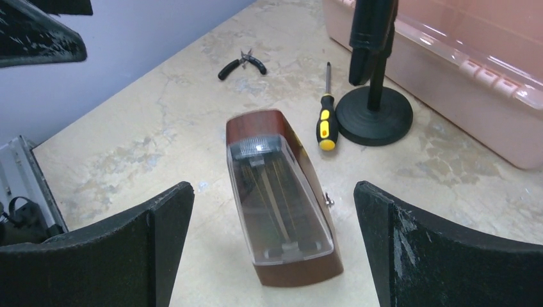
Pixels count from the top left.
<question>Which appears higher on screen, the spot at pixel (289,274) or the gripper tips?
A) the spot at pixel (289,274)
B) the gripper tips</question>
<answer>B</answer>
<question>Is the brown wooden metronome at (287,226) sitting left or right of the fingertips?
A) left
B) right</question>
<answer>B</answer>
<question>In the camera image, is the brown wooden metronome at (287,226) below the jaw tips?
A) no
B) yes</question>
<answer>B</answer>
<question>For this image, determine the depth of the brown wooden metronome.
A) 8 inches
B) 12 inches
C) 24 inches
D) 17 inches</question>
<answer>A</answer>
